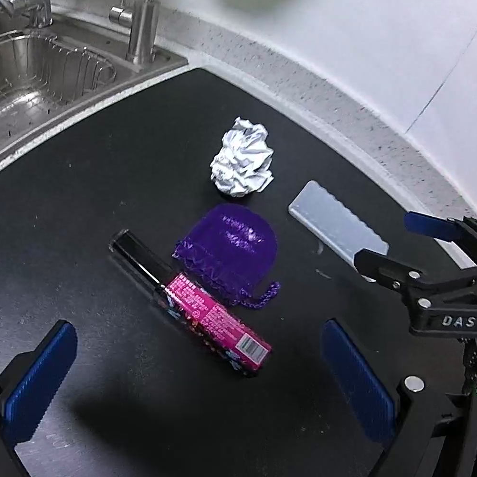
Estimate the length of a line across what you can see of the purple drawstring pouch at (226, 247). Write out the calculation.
True span ≈ 7.8 cm
Edges: (197, 223), (278, 289)
Span in the image = √((278 - 197)² + (289 - 223)²) = 104 px
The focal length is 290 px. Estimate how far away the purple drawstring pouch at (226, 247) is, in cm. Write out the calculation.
Depth = focal length · true span / span in the image = 290 · 7.8 / 104 = 21.8 cm
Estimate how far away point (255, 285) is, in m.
0.203
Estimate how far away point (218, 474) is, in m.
0.138
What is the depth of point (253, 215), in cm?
23.7
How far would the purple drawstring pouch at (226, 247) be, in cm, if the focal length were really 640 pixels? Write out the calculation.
Depth = focal length · true span / span in the image = 640 · 7.8 / 104 = 48.0 cm
